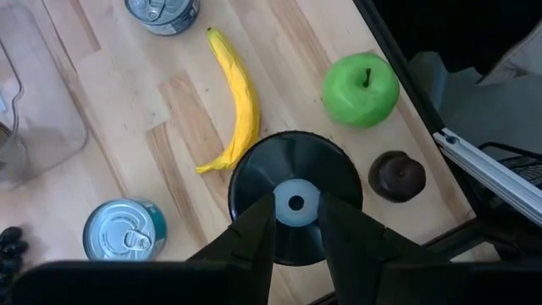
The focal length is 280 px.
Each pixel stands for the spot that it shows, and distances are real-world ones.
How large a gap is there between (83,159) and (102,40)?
15.9 cm

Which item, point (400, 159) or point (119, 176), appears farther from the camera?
point (119, 176)

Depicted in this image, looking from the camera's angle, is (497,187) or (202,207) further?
(202,207)

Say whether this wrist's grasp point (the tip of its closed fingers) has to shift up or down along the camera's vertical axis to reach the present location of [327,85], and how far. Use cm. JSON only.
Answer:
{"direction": "up", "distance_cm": 9.2}

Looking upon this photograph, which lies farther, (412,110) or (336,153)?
(412,110)

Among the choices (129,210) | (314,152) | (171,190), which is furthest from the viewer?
(171,190)

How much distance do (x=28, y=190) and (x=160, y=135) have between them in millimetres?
187

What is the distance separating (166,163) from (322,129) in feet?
0.654

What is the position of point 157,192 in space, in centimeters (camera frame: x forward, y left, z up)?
(34.2, 14.4, -4.7)

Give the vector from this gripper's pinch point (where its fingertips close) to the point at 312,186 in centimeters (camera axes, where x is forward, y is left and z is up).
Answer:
(1.0, -0.7, 0.5)

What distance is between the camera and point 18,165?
0.329 meters

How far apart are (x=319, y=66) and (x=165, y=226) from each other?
0.275 meters

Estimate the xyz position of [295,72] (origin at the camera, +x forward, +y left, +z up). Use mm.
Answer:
(345, -27, 104)

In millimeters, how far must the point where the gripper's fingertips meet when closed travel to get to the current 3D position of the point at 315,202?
12

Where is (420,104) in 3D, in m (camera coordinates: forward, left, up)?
(0.335, -0.181, 0.062)

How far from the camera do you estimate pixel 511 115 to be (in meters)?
1.060

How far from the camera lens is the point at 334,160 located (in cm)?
13.3

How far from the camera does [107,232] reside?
12.22 inches

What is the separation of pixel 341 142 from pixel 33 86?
408 mm

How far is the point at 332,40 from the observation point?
345 mm

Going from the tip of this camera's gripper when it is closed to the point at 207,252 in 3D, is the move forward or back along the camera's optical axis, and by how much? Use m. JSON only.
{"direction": "back", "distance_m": 0.048}

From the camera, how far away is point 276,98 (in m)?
0.343

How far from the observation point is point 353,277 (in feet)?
0.242

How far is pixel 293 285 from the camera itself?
1.076ft

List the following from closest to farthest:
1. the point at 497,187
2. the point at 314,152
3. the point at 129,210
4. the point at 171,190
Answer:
the point at 314,152 → the point at 497,187 → the point at 129,210 → the point at 171,190

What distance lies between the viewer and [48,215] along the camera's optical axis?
346 millimetres

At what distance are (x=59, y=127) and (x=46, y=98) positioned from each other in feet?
0.143
